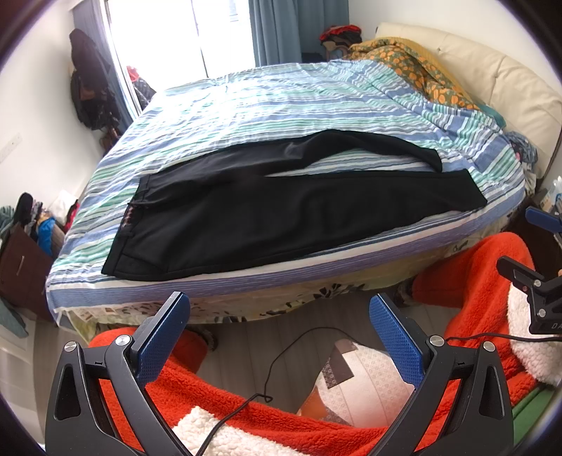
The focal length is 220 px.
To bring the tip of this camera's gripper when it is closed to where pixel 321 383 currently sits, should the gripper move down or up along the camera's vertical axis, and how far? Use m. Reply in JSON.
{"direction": "down", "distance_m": 0.169}

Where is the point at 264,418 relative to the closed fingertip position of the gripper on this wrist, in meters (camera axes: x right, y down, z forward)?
(-0.016, 0.164, 0.038)

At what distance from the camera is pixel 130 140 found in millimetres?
765

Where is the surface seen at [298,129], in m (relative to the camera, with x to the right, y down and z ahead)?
(0.059, -0.329, 0.624)

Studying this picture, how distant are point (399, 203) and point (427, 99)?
0.857 m

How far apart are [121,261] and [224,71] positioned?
2.855 m

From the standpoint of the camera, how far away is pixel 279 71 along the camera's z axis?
50.44 inches

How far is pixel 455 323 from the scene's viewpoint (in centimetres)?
26.6

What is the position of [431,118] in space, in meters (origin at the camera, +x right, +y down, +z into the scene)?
(0.639, -0.484, 0.642)

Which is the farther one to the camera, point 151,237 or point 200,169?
point 200,169

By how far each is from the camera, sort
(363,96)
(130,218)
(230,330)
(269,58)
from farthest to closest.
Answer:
(269,58) > (363,96) > (230,330) > (130,218)

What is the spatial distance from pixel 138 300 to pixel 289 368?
522 mm

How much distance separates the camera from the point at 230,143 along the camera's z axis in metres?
0.594

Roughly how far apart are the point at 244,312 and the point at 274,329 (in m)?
0.274

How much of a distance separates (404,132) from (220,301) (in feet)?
2.538

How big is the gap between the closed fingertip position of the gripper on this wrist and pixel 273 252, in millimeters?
214

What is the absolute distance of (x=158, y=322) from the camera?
79mm

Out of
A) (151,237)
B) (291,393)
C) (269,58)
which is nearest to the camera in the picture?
(151,237)

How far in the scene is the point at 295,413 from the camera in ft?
1.716

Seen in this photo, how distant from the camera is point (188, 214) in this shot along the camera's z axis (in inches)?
15.42

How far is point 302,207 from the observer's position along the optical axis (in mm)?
395

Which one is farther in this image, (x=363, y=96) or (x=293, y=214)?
(x=363, y=96)

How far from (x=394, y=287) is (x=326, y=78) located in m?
1.274

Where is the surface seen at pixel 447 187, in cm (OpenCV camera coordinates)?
(41.6, -11.4, 40.7)

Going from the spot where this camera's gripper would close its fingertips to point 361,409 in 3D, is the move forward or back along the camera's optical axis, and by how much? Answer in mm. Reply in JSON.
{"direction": "forward", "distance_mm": 56}

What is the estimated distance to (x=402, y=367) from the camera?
0.067 meters
